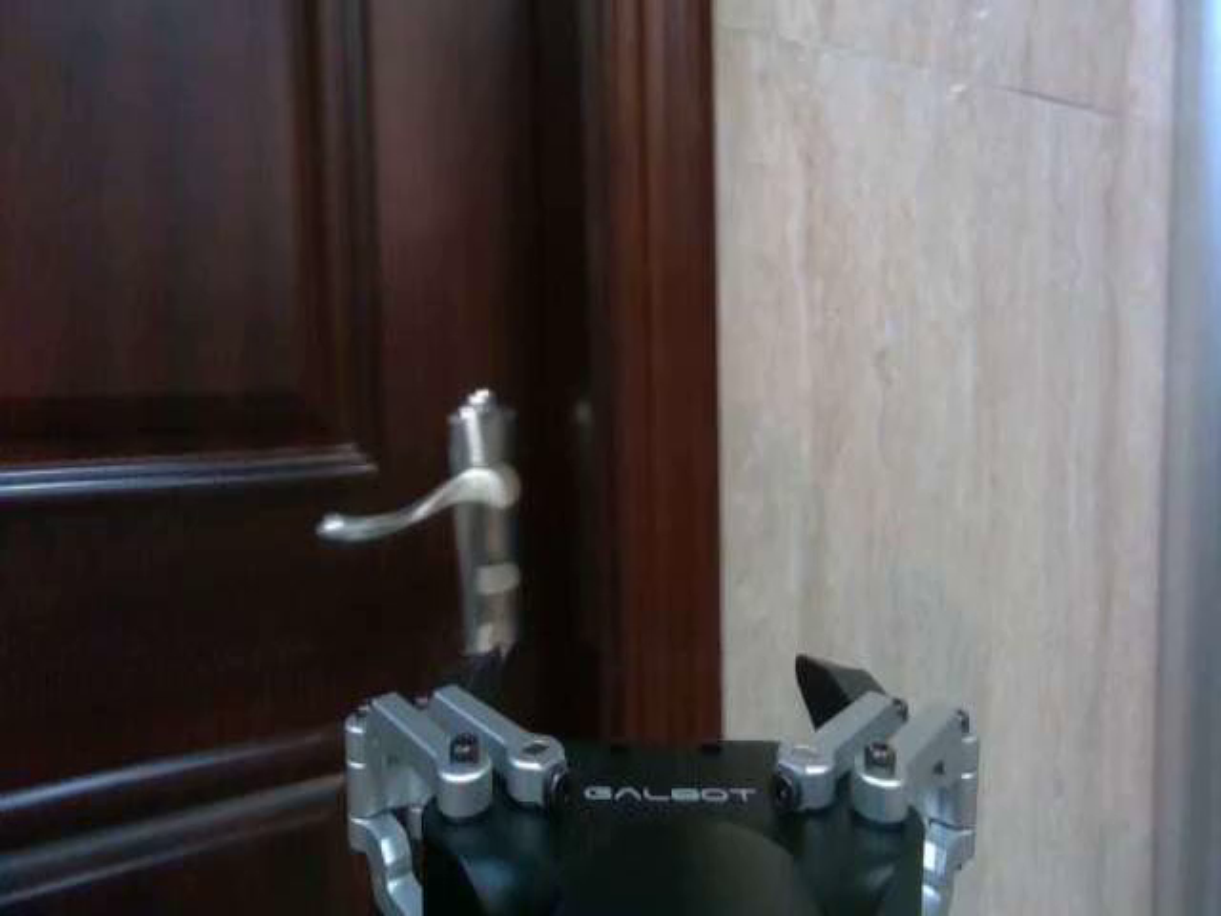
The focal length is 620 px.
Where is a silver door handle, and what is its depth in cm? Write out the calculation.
Location: (493, 487)
Edge pixels: (318, 529), (518, 481)
Apparent size = sqrt((518 - 318)^2 + (529 - 481)^2) = 206 px
Real size: about 13.8 cm
Distance from the camera = focal length * real size / apparent size = 620 * 13.8 / 206 = 41.5 cm
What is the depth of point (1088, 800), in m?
0.56
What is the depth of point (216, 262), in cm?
39.6
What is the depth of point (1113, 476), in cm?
55.1
